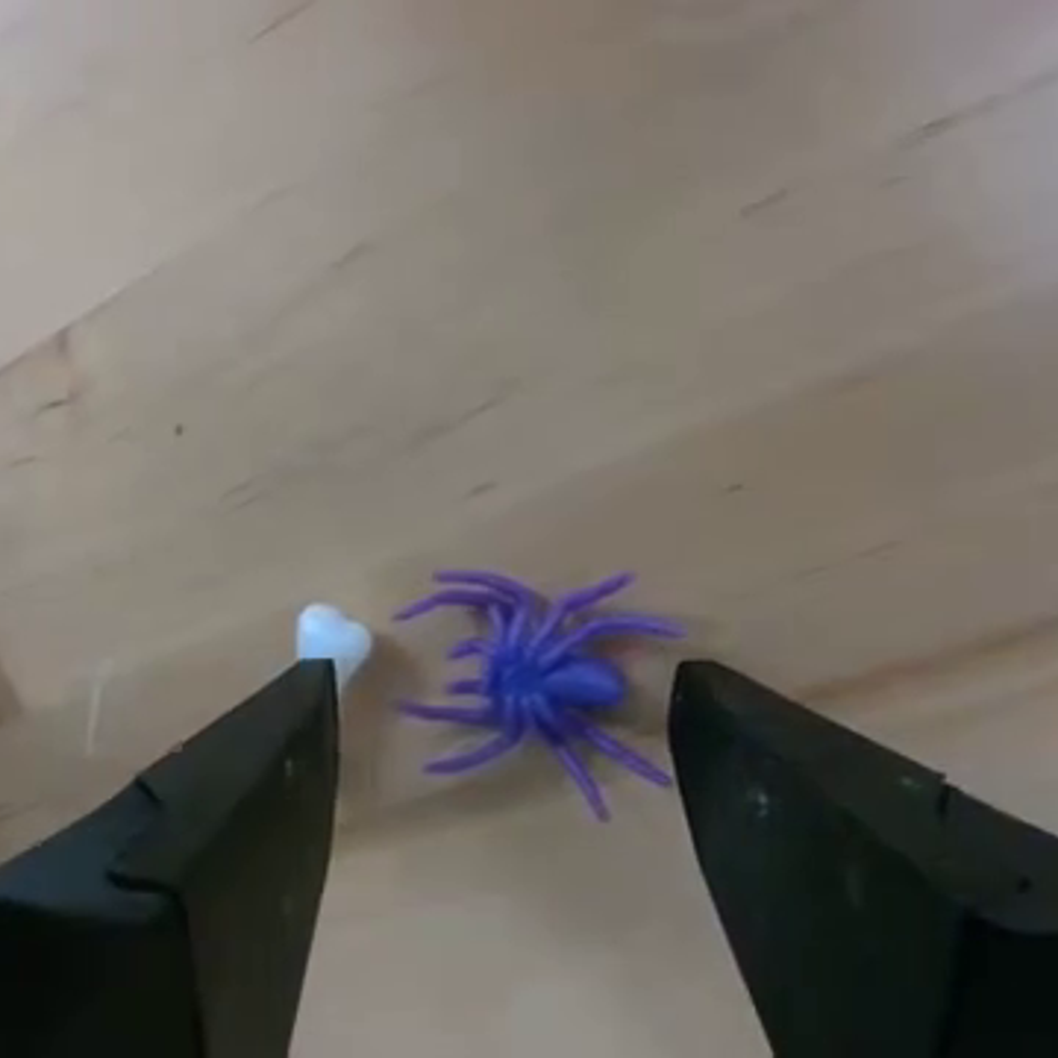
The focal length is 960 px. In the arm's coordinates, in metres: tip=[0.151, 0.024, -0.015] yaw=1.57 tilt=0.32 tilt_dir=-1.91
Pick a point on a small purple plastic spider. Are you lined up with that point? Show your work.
Small purple plastic spider: pixel (533, 674)
Spot straight below the gripper: (518, 696)
Offset right in the picture ≈ 0.001 m
Offset up in the picture ≈ 0.003 m
Picture right, in the arm's axes = (cos(yaw), sin(yaw)) = (cos(1.57), sin(1.57)) = (0.001, 1.000)
Picture up, in the arm's axes = (-sin(yaw), cos(yaw)) = (-1.000, 0.001)
Move = offset right · picture right + offset up · picture up = 0.001 · (0.001, 1.000) + 0.003 · (-1.000, 0.001) = (-0.003, 0.001) m
Goal = tip + move = (0.151, 0.024) + (-0.003, 0.001) = (0.148, 0.025) m
Length of the move = √((-0.003)² + 0.001²) = 0.003 m
Lined up (within 0.02 m)? 0.003 < 0.02, so yes
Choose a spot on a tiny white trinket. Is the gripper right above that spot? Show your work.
Tiny white trinket: pixel (333, 630)
Spot straight below the gripper: (518, 696)
Offset right in the picture ≈ -0.024 m
Offset up in the picture ≈ 0.006 m
Picture right, in the arm's axes = (cos(yaw), sin(yaw)) = (cos(1.57), sin(1.57)) = (0.001, 1.000)
Picture up, in the arm's axes = (-sin(yaw), cos(yaw)) = (-1.000, 0.001)
Move = offset right · picture right + offset up · picture up = -0.024 · (0.001, 1.000) + 0.006 · (-1.000, 0.001) = (-0.006, -0.024) m
Goal = tip + move = (0.151, 0.024) + (-0.006, -0.024) = (0.145, 0.000) m
Length of the move = √((-0.006)² + (-0.024)²) = 0.025 m
Lined up (within 0.02 m)? 0.025 ≥ 0.02, so no
